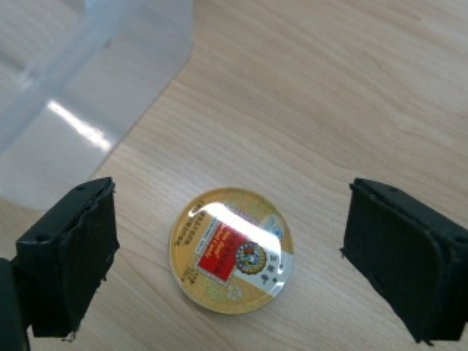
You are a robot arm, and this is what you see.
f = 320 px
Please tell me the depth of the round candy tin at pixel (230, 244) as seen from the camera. 177 millimetres
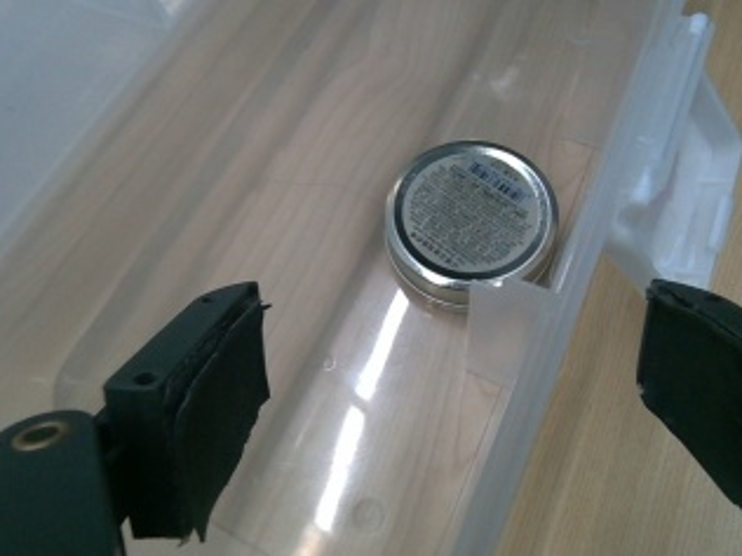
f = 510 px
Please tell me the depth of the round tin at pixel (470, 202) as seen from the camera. 201 millimetres
